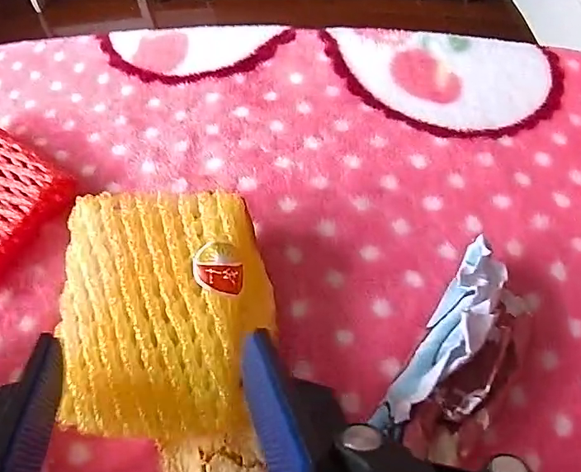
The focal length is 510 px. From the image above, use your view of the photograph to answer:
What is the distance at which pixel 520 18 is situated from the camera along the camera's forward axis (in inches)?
45.18

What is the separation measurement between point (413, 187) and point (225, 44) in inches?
4.76

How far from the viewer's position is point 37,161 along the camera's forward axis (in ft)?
0.636

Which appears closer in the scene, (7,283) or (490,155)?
(7,283)

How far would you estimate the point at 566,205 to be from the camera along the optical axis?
18.9 centimetres

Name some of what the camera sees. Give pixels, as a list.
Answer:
- yellow foam net (161, 310)

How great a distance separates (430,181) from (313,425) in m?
0.138

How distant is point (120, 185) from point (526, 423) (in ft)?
0.593

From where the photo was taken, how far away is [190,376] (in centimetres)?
12.9

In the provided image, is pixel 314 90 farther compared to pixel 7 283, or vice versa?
pixel 314 90

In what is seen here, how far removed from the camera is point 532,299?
168 mm

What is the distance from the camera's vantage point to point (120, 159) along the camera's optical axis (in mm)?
214

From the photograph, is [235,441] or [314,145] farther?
[314,145]

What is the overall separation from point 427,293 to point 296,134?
9.0 cm

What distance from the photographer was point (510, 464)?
0.076 m

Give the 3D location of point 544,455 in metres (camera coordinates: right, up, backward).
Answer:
(0.084, -0.067, -0.136)

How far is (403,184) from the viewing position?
200 mm

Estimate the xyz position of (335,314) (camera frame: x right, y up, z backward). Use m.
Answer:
(0.016, -0.026, -0.170)
